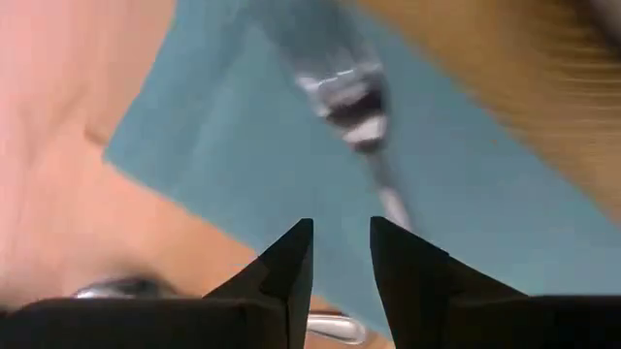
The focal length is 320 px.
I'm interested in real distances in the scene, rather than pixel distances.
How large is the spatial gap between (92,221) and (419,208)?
0.187 m

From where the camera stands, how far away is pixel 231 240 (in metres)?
0.172

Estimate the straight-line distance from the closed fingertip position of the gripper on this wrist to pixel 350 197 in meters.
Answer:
0.040

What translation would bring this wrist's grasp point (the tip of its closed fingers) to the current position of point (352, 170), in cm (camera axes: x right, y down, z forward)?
(0.8, -2.3, 3.2)

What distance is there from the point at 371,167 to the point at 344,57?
0.155 feet

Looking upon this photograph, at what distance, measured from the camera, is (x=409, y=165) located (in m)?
0.136

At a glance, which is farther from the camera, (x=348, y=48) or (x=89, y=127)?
(x=89, y=127)

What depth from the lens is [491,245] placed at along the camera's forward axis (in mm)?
143

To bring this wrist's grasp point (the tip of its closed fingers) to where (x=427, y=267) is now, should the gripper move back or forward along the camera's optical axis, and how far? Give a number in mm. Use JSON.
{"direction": "back", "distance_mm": 41}

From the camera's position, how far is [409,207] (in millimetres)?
143

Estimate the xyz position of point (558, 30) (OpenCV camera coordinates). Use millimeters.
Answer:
(85, -51, 108)

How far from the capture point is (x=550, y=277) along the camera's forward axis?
0.144 meters

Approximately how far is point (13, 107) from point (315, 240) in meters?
0.177

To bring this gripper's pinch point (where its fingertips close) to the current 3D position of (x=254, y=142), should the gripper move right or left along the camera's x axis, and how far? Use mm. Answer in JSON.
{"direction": "left", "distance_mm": 37}

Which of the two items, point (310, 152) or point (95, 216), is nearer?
point (310, 152)

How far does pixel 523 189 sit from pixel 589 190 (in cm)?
2.4

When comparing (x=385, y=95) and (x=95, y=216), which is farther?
(x=95, y=216)

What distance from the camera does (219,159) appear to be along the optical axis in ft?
0.507

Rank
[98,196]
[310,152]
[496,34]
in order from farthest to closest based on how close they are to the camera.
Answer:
[98,196] → [310,152] → [496,34]

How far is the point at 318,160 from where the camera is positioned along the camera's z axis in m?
0.143

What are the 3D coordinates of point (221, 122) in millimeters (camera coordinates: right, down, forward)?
(-43, -26, 147)

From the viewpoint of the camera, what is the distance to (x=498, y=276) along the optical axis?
0.149 metres

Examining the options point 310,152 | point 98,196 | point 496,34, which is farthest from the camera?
point 98,196

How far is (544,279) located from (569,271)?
0.010 meters

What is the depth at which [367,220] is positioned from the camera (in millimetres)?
151

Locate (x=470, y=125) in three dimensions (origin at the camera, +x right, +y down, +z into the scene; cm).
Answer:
(6.2, -2.1, 12.4)

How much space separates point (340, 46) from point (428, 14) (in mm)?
33
